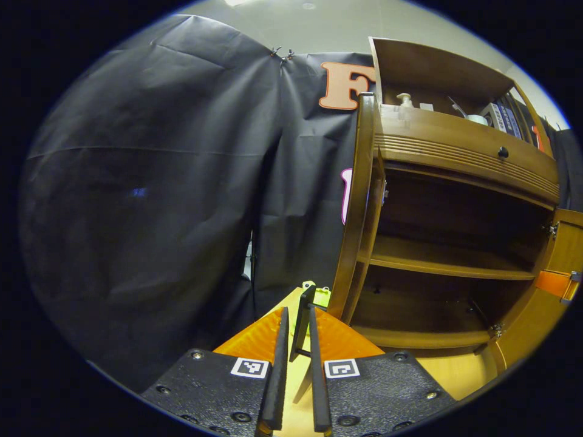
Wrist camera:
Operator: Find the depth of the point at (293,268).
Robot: about 80 cm
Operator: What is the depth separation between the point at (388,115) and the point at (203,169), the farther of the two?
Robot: about 16 cm
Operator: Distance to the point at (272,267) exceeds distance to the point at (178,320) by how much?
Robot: about 34 cm
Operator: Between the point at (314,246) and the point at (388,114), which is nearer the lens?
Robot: the point at (388,114)
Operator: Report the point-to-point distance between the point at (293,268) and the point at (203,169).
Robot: about 57 cm
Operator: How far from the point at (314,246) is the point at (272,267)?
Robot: about 20 cm
